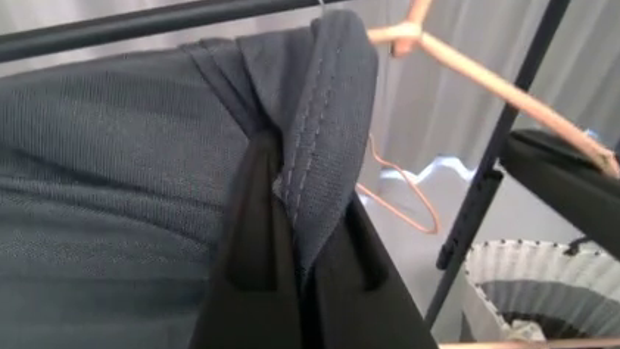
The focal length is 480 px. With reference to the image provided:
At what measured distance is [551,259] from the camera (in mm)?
1124

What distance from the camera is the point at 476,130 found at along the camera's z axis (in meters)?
1.703

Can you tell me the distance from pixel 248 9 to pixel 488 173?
0.562 metres

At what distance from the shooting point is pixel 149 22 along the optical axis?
390mm

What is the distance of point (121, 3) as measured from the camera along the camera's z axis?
96.4cm

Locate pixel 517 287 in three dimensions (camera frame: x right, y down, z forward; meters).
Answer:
(0.485, 0.268, 1.221)

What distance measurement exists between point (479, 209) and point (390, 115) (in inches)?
25.21

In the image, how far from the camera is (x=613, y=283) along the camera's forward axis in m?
1.123

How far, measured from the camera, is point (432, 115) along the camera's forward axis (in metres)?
1.555

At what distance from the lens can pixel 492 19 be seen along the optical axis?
136.5 cm

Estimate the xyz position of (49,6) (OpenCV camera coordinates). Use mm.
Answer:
(-537, -347, 910)

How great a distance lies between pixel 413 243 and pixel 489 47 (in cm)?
64.1

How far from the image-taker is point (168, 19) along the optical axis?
0.396m

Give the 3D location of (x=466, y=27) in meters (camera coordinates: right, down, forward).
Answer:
(0.416, -0.399, 1.344)

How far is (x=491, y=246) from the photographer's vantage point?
1.098 m
